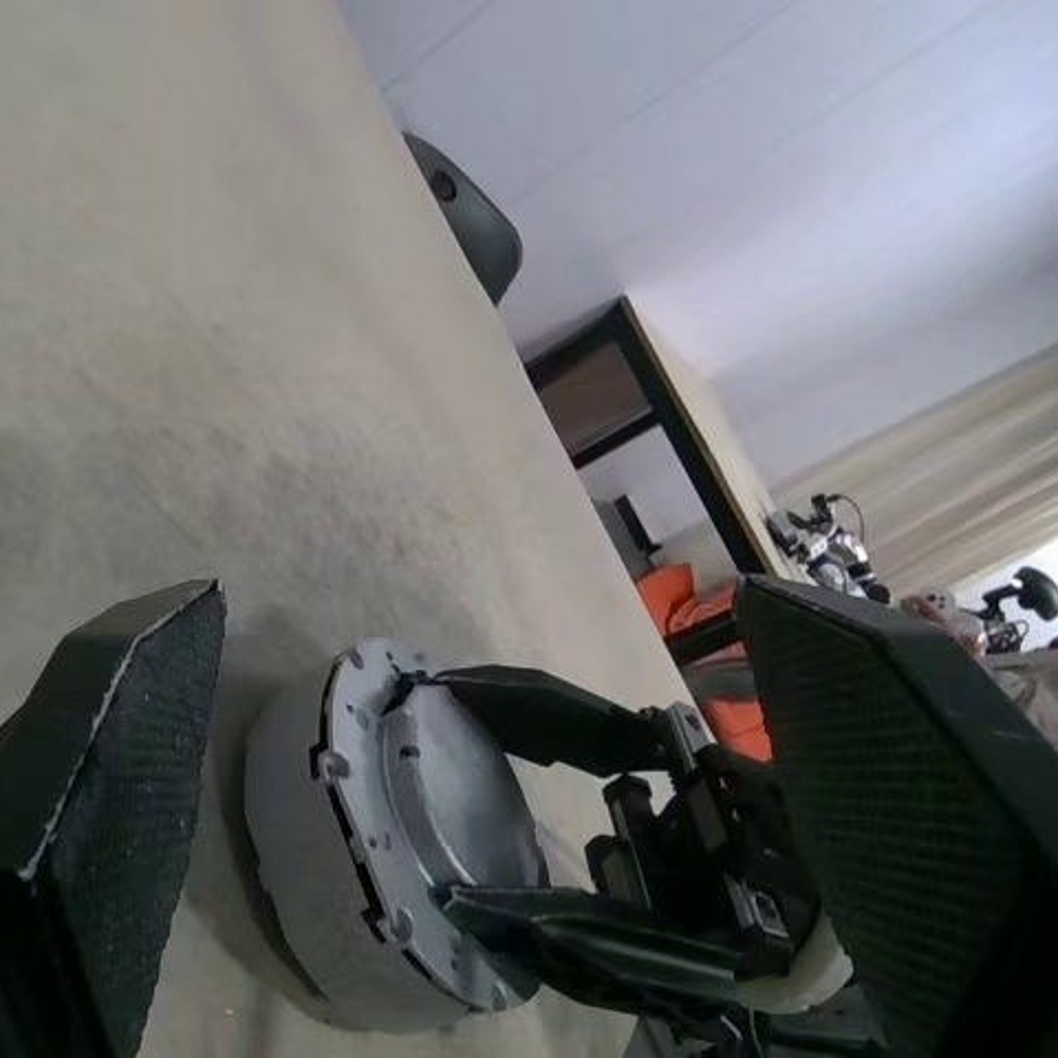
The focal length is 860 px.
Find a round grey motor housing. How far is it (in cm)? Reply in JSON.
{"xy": [384, 803], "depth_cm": 17.8}
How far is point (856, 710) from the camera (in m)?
0.079
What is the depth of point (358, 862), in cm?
16.2
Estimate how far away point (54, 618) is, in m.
0.155
